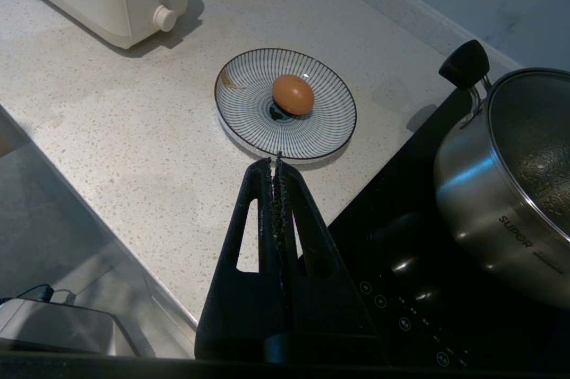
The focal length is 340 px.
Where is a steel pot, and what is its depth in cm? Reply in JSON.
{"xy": [514, 183], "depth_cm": 30.0}
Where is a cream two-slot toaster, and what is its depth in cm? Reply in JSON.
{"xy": [119, 18], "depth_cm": 41.0}
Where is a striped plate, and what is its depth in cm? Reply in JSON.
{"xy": [247, 87], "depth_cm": 46.0}
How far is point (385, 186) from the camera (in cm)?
42.3
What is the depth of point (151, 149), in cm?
40.0
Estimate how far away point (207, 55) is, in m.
0.49
